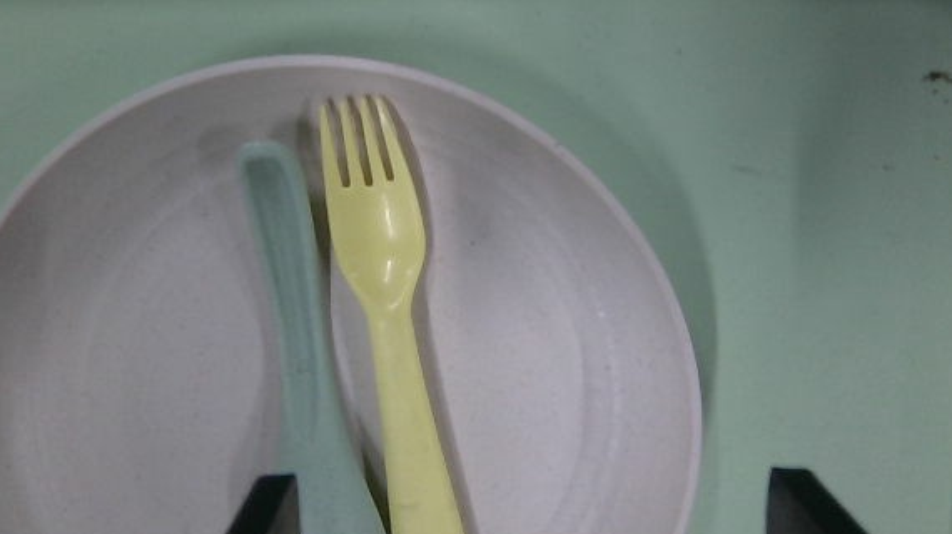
(1) What is the current distance between the fingertips and the fork at (373, 204)? Reply in plain English.
Solution: Straight-line range from the fingertips to the fork at (373, 204): 0.086 metres.
(2) Advance the TCP 0.11 metres along its approach direction: would it remain short of the plate at (109, 411)? Reply YES or NO.
Solution: NO.
(3) What left-right shift would put the TCP in line with the plate at (109, 411)? Reply in plain English.
Solution: In the left-right direction, the plate at (109, 411) is displaced from the claw by 0.115 metres left.
